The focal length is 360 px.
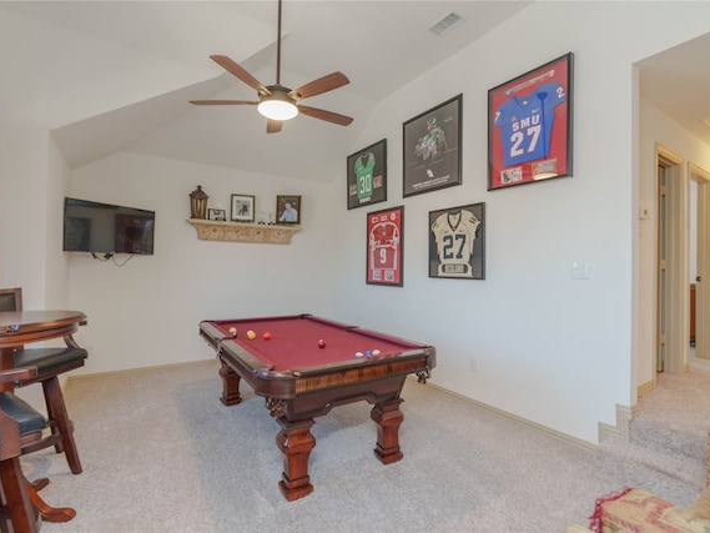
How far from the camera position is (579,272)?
263cm

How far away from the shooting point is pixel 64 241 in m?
3.73

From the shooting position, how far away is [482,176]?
3.38 m

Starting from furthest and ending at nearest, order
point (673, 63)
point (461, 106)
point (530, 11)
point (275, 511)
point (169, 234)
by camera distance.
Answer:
point (169, 234), point (461, 106), point (530, 11), point (673, 63), point (275, 511)

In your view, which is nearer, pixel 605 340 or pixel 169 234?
pixel 605 340

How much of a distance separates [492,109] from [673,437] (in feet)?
9.20

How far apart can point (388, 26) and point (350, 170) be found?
2257 millimetres

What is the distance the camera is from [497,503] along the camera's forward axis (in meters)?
1.96

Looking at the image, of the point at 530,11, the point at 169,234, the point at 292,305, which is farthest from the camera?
the point at 292,305

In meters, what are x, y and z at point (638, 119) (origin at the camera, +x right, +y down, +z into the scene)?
(1.95, -1.01, 2.41)

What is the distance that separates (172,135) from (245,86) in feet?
3.76

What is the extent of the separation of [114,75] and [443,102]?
3071 mm

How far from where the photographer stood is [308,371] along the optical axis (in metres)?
1.87

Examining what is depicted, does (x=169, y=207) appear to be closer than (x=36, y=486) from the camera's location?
No

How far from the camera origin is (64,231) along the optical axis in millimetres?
3729

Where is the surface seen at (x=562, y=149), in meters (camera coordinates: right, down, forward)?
(1.59, -0.90, 2.71)

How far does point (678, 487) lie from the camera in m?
1.99

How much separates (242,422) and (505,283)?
8.43 feet

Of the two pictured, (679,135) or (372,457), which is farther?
(679,135)

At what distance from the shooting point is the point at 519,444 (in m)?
2.61

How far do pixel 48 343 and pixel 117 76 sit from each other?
2501mm

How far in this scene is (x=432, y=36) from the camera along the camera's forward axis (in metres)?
3.40

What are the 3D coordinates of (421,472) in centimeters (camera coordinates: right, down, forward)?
(42, 131, 226)
